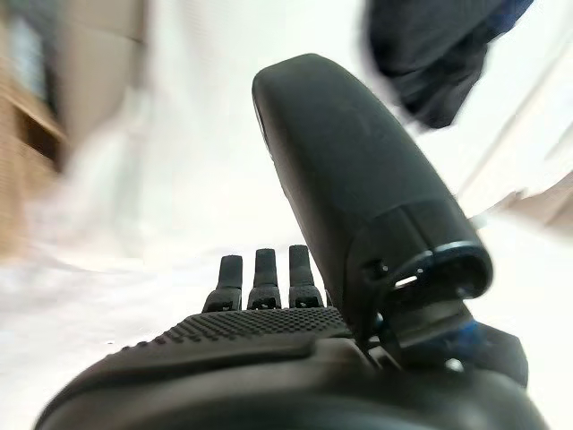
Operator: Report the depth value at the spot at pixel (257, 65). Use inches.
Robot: 12.2in
